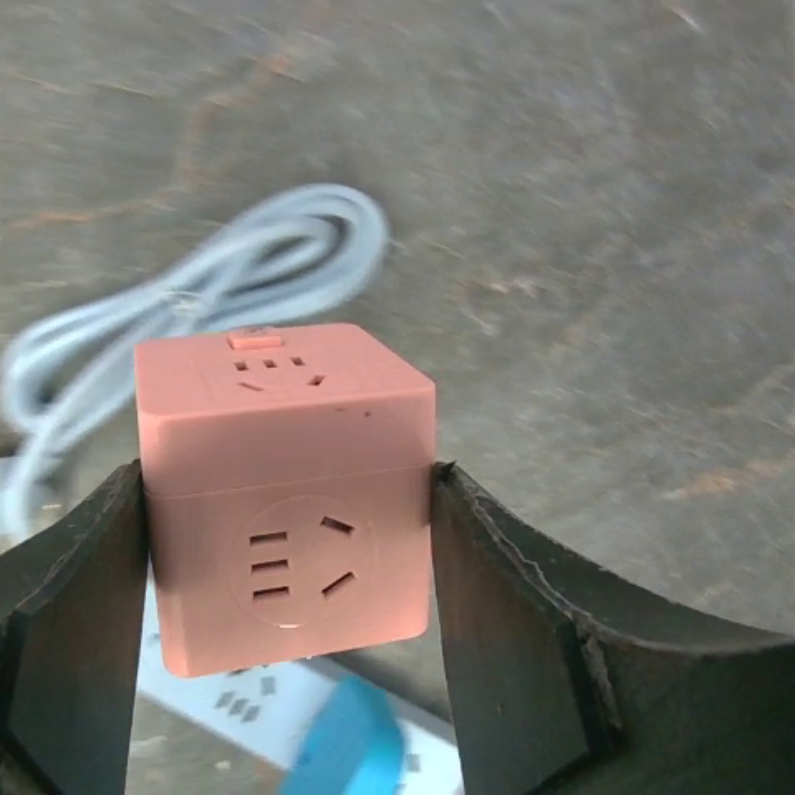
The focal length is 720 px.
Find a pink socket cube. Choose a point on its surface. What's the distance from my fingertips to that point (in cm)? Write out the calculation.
Where the fingertips would meet: pixel (295, 480), depth ≈ 15.0 cm
Pink socket cube: pixel (289, 413), depth ≈ 13.3 cm
Forward = object depth − fingertip depth = 13.3 − 15.0 = -1.7 cm
Right of the fingertips ≈ -0.1 cm
Down from the fingertips ≈ -1.4 cm
Straight-line distance = √(forward² + right² + down²) = √((-1.7)² + (-0.1)² + (-1.4)²) = 2.2 cm
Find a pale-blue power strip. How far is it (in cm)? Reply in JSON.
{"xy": [351, 746], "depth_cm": 25.4}
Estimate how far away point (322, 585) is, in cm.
14.0
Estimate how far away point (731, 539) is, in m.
0.33
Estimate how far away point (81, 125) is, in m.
0.32
